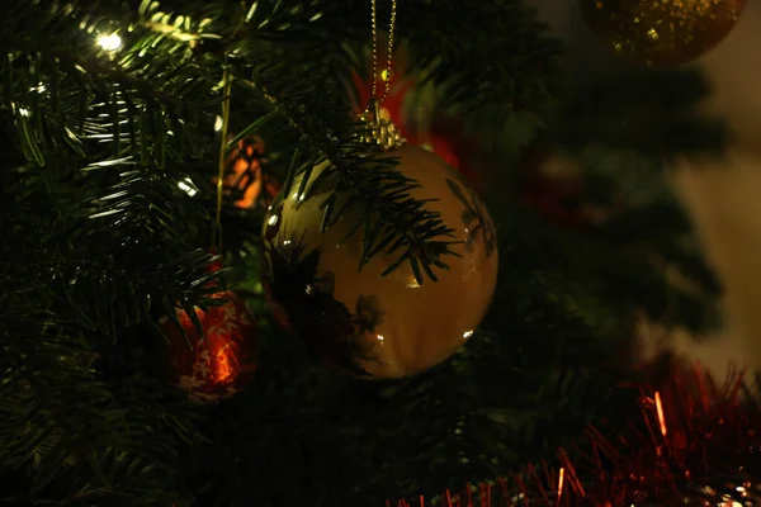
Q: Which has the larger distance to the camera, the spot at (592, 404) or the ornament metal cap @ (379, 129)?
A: the spot at (592, 404)
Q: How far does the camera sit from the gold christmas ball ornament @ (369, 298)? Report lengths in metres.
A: approximately 0.377 m
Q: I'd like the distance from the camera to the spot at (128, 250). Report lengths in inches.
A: approximately 14.4 in
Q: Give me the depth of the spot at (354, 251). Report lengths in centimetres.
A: approximately 37.4 cm
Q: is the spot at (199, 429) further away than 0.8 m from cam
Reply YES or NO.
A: NO
